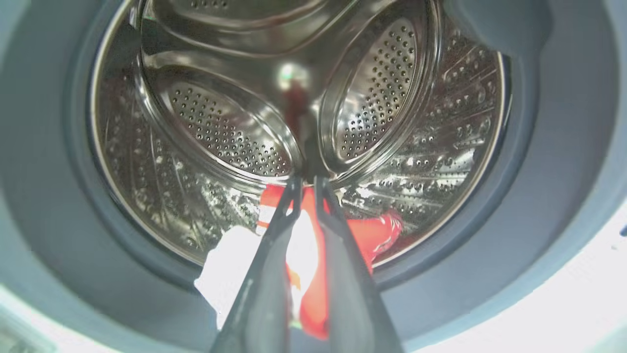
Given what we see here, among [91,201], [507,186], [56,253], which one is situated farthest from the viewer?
[507,186]

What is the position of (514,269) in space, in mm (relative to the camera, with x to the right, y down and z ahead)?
(150, 74, 174)

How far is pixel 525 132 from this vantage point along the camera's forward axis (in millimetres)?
165

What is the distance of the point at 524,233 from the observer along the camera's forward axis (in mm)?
171

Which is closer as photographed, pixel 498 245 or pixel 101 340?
pixel 101 340

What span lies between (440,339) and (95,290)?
25.2 centimetres

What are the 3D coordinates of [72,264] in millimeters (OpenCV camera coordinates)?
(-132, 52, 126)

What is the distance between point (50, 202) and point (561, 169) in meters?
0.284

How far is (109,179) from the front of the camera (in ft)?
0.579

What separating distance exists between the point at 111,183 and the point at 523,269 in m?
0.310

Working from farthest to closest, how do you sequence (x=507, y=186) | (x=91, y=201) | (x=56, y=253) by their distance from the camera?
(x=507, y=186), (x=91, y=201), (x=56, y=253)

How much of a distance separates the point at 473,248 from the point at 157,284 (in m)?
0.272

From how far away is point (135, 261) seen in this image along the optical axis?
182 mm

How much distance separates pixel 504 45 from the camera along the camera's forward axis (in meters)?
0.130

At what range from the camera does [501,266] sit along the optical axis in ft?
0.605

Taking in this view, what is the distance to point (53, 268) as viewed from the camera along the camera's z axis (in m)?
0.115

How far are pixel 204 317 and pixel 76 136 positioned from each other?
6.75 inches

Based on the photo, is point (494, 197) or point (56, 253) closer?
point (56, 253)

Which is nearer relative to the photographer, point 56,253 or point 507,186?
point 56,253

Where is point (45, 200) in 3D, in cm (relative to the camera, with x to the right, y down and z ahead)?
(-12.7, 1.5, 10.9)

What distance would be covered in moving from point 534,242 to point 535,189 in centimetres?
3.8

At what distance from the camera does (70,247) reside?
126 mm

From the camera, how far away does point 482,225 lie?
20.9 cm
